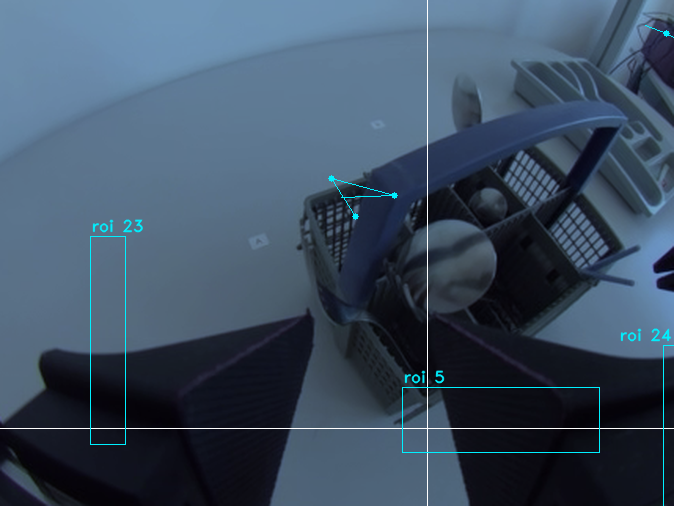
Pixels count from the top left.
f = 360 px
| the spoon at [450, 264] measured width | 1.8 inches |
